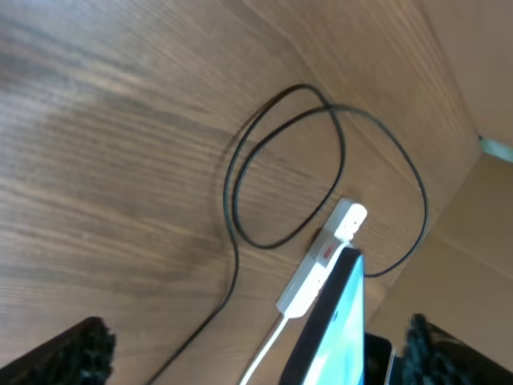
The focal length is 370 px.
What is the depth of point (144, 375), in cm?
47.2
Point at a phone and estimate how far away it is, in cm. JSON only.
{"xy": [378, 346], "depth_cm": 28.3}
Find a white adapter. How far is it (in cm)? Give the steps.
Position in the image: (347, 216)
Opposite edges: (285, 317), (355, 203)
Size in pixels = sqrt((355 - 285)**2 + (317 - 203)**2) = 134 px
Physical size ~ 20.6 cm
Distance = focal length * physical size / size in pixels = 370 * 20.6 / 134 = 56.9 cm
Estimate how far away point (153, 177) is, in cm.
34.6
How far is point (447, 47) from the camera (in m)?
0.529
